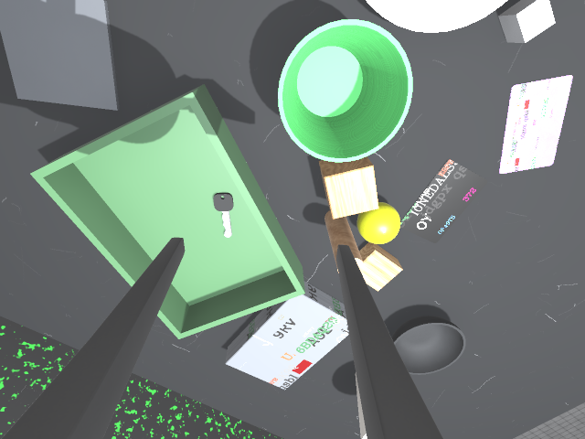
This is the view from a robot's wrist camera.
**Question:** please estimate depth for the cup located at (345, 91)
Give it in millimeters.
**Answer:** 291 millimetres

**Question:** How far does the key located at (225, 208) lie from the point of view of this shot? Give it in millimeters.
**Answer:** 339 millimetres

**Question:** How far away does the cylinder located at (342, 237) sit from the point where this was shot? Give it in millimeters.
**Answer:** 303 millimetres

